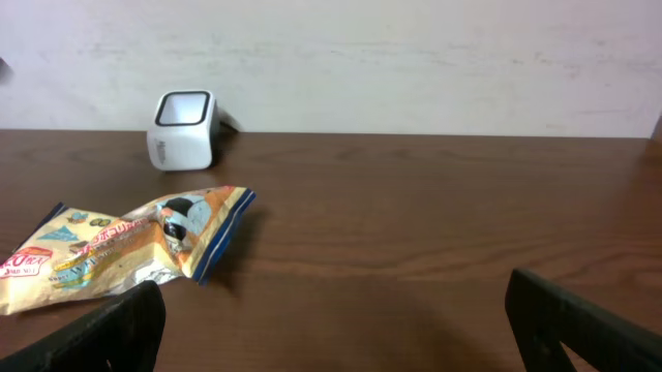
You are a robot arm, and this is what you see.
L/R of the printed snack pouch seen at [90, 252] w.r.t. gripper: left
the white barcode scanner seen at [182, 133] lateral offset: left by 20.5cm
the printed snack pouch seen at [90, 252] distance along gripper axis: 16.6cm
